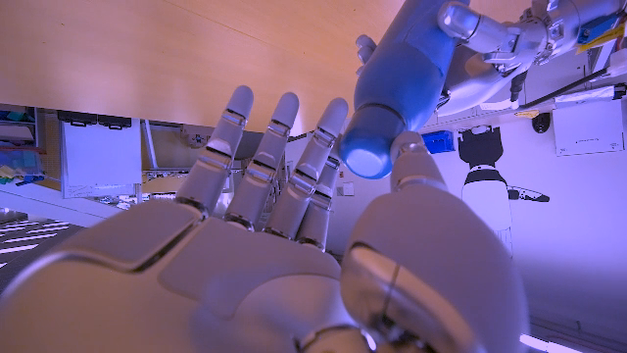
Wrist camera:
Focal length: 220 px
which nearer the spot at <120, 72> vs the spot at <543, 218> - The spot at <120, 72>
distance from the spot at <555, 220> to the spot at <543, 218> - 0.11 metres
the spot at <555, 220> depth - 2.64 metres
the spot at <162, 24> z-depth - 0.52 metres
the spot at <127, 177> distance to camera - 4.50 metres
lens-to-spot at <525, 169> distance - 2.75 metres
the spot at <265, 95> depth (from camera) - 0.98 metres
